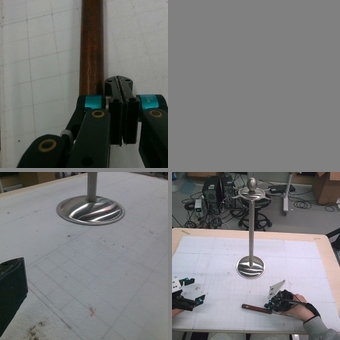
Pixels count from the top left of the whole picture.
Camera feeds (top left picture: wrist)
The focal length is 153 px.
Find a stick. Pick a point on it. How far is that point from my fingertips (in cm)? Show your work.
Where the fingertips would meet: pixel (113, 92), depth ≈ 11.2 cm
Stick: pixel (92, 45), depth ≈ 11.4 cm
Ahead = object depth - fingertip depth = 11.4 - 11.2 = 0.2 cm
Right of the fingertips ≈ -1.6 cm
Down from the fingertips ≈ -3.5 cm
Distance = √(ahead² + right² + down²) = √(0.2² + (-1.6)² + (-3.5)²) = 3.9 cm
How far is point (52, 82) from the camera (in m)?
0.120
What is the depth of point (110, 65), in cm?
11.9
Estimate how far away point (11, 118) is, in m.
0.115
